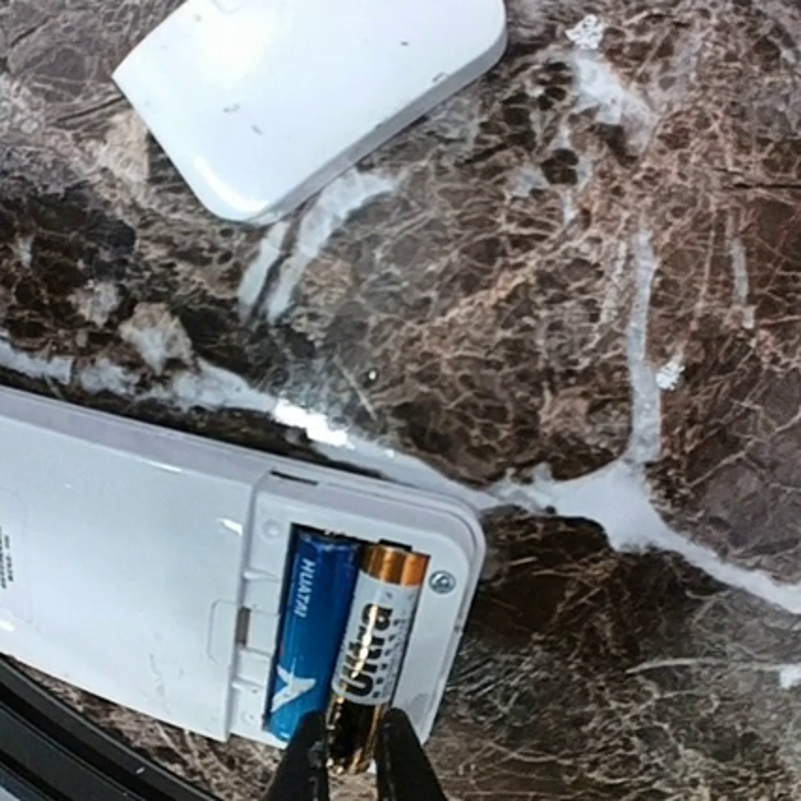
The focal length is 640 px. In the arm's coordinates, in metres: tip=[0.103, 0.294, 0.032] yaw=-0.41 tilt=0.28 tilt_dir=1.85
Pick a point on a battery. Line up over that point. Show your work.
Battery: pixel (391, 573)
Where the gripper would land: (358, 716)
Gap right in the image ≈ 0.005 m
Gap up in the image ≈ 0.026 m
Image right, in the arm's axes = (cos(yaw), sin(yaw)) = (cos(-0.41), sin(-0.41)) = (0.917, -0.399)
Image up, in the arm's axes = (-sin(yaw), cos(yaw)) = (0.399, 0.917)
Move = gap right × image right + gap up × image up = 0.005 × (0.917, -0.399) + 0.026 × (0.399, 0.917) = (0.015, 0.022) m
Goal = tip + move = (0.103, 0.294) + (0.015, 0.022) = (0.118, 0.316) m
Distance to move = √(0.015² + 0.022²) = 0.027 m
Lined up already (within 0.02 m)? 0.027 ≥ 0.02, so no
